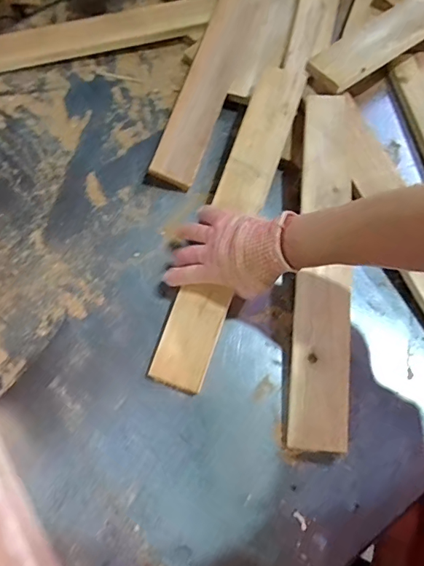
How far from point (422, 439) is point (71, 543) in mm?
440

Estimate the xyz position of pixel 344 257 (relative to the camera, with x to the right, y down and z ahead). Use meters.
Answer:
(0.136, -0.026, 0.457)

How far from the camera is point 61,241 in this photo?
2.146 feet

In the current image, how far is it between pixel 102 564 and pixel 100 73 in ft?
2.503

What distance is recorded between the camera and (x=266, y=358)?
0.590m

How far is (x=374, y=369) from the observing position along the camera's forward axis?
59.1 cm

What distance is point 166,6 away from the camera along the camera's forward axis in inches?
30.86

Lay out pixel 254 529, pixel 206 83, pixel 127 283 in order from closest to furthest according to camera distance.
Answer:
pixel 254 529, pixel 127 283, pixel 206 83

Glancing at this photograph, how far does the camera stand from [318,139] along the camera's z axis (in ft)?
2.117

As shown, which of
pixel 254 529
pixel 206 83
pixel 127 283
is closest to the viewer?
pixel 254 529

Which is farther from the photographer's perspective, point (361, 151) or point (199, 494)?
point (361, 151)

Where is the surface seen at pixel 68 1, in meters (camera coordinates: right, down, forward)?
(-0.291, -0.570, 0.858)

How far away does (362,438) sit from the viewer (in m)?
0.551

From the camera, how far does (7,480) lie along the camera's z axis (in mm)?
491

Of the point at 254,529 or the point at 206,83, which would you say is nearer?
the point at 254,529

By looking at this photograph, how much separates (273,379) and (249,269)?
16.1cm

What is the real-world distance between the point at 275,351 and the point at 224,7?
614 mm

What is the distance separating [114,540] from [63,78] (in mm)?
734

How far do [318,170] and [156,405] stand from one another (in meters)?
0.397

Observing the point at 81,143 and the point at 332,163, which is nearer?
the point at 332,163

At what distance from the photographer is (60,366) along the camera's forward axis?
1.920 feet

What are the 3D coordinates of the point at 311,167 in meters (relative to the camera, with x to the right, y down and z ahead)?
(0.142, -0.167, 0.630)

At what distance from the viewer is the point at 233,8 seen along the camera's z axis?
768mm
